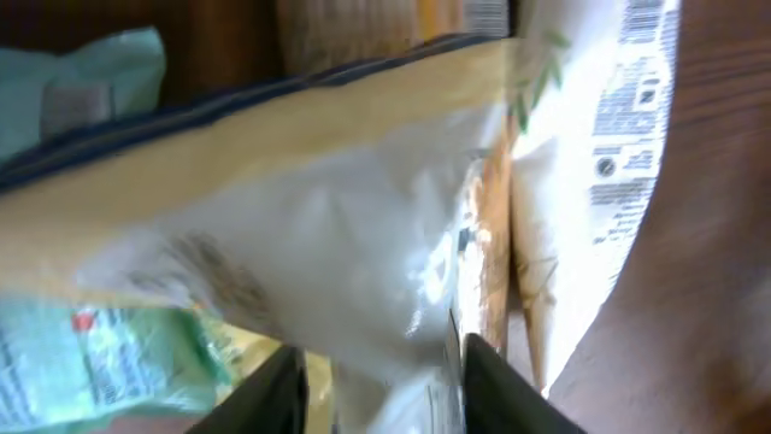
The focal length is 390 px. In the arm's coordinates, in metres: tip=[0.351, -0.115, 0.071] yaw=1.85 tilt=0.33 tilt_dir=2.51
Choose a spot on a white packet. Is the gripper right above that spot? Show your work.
White packet: pixel (595, 60)
Spot straight below the gripper: (336, 249)
Gap right in the image ≈ 0.091 m
Gap up in the image ≈ 0.077 m
Image right, in the arm's axes = (cos(yaw), sin(yaw)) = (cos(1.85), sin(1.85)) = (-0.276, 0.961)
Image up, in the arm's axes = (-sin(yaw), cos(yaw)) = (-0.961, -0.276)
Move = gap right · image right + gap up · image up = 0.091 · (-0.276, 0.961) + 0.077 · (-0.961, -0.276) = (-0.099, 0.066) m
Target = tip + move = (0.351, -0.115) + (-0.099, 0.066) = (0.252, -0.049) m
Length of the move = √((-0.099)² + 0.066²) = 0.119 m
Lined up (within 0.02 m)? 0.119 ≥ 0.02, so no
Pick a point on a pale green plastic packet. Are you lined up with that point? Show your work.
Pale green plastic packet: pixel (65, 92)
Spot straight below the gripper: (336, 249)
Gap right in the image ≈ -0.075 m
Gap up in the image ≈ 0.063 m
Image right, in the arm's axes = (cos(yaw), sin(yaw)) = (cos(1.85), sin(1.85)) = (-0.276, 0.961)
Image up, in the arm's axes = (-sin(yaw), cos(yaw)) = (-0.961, -0.276)
Move = gap right · image right + gap up · image up = -0.075 · (-0.276, 0.961) + 0.063 · (-0.961, -0.276) = (-0.040, -0.089) m
Target = tip + move = (0.351, -0.115) + (-0.040, -0.089) = (0.311, -0.204) m
Length of the move = √((-0.040)² + (-0.089)²) = 0.098 m
Lined up (within 0.02 m)? 0.098 ≥ 0.02, so no
